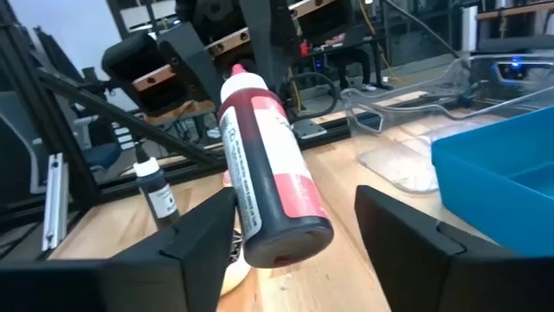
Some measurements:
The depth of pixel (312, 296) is 22.9 centimetres.
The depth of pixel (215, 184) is 47.2 centimetres.
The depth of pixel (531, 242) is 20.3 centimetres.
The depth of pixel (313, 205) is 9.8 centimetres.
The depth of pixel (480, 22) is 302.6 centimetres.
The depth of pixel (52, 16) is 295.0 centimetres.
